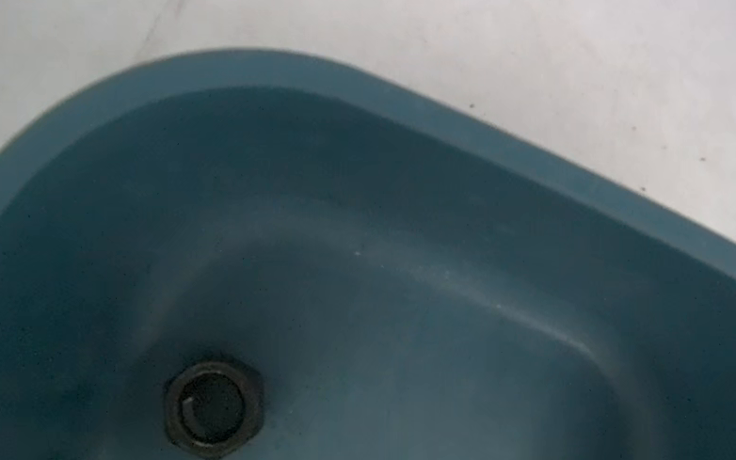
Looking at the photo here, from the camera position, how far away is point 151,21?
160 millimetres

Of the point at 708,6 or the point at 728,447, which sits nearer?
the point at 728,447

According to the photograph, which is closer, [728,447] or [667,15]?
[728,447]

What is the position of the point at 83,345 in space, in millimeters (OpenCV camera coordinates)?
(-61, 24, 139)

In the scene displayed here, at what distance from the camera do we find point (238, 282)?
15.3 centimetres

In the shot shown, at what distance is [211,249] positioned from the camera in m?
0.152

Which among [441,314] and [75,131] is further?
[441,314]

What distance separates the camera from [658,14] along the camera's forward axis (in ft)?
0.570

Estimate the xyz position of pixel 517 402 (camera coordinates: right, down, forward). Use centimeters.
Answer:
(3.9, 4.2, 15.7)

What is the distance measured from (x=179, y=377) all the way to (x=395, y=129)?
0.076 meters

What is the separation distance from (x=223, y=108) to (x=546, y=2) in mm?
102

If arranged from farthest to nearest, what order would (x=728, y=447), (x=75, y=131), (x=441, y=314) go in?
(x=441, y=314)
(x=728, y=447)
(x=75, y=131)

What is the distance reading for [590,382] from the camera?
157mm

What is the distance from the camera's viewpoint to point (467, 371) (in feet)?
0.513

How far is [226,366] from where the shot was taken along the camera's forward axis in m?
0.142

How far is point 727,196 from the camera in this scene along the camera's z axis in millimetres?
171

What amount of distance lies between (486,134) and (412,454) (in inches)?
3.40

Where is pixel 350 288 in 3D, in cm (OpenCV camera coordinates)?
(-0.4, 1.4, 15.6)

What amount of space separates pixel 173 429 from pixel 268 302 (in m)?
0.035

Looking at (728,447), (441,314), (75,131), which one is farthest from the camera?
(441,314)

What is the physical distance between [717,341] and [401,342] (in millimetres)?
71

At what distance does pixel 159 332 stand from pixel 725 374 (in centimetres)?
12.4

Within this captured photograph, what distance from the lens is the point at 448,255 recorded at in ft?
0.493
